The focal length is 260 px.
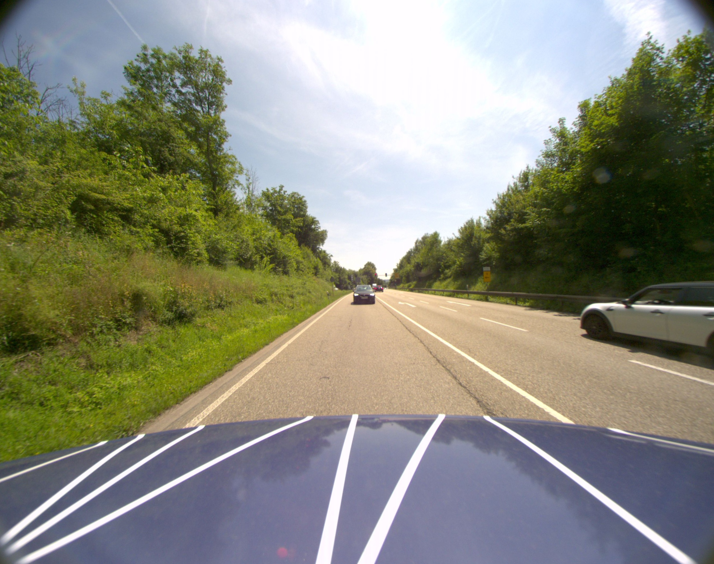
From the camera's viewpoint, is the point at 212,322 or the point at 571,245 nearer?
the point at 212,322

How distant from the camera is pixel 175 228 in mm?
10529

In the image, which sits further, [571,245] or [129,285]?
[571,245]

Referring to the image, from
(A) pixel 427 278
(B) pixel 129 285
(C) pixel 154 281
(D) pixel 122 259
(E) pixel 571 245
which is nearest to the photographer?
(B) pixel 129 285

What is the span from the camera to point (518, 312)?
517 inches

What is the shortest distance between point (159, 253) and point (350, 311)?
10.1 m

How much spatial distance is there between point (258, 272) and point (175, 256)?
8191 millimetres

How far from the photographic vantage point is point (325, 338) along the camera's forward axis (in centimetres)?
804

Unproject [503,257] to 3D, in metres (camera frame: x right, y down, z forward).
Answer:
(15.33, -2.52, 26.96)

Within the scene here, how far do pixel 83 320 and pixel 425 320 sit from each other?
10.5m

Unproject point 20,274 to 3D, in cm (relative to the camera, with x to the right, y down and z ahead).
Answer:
(-611, -14, 463)

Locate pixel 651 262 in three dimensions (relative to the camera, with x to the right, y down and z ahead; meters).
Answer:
(13.59, -0.90, 11.91)

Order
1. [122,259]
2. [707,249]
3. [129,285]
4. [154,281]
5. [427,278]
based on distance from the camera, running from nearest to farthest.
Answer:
[129,285] → [154,281] → [122,259] → [707,249] → [427,278]

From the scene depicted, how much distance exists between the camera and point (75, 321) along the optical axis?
14.8 ft

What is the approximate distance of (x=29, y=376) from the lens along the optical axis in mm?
3578

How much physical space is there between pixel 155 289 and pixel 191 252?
4.35 metres

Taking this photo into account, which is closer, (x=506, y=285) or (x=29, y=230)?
(x=29, y=230)

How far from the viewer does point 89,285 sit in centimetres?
533

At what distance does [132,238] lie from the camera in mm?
8587

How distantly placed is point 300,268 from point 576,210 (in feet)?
75.4

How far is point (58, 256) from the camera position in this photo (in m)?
5.48

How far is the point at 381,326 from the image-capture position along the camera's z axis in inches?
388

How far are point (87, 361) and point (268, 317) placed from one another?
7.53 m
